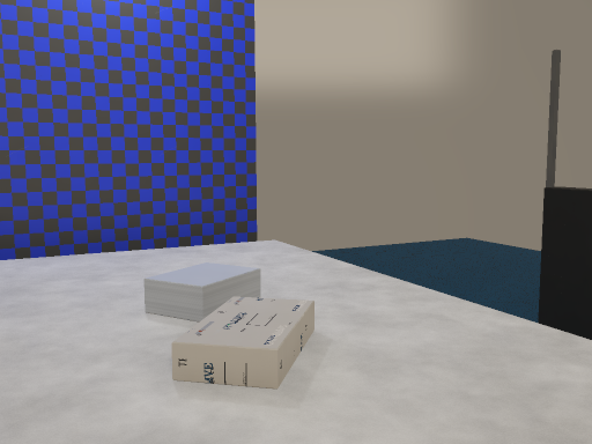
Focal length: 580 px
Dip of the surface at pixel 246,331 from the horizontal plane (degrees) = 0°
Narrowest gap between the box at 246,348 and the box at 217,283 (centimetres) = 3.0 cm
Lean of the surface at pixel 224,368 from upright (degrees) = 0°
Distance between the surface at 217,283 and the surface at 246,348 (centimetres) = 17.6 cm
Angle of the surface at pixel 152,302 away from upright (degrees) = 0°
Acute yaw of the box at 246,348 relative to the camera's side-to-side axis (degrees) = 78°
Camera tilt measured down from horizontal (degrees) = 7°
